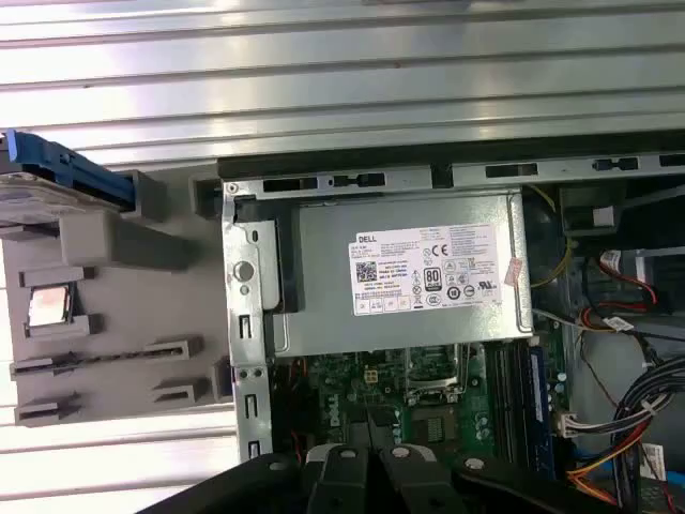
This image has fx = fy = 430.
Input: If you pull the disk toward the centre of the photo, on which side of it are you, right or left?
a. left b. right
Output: b
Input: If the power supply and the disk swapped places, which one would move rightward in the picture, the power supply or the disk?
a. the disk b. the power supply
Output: a
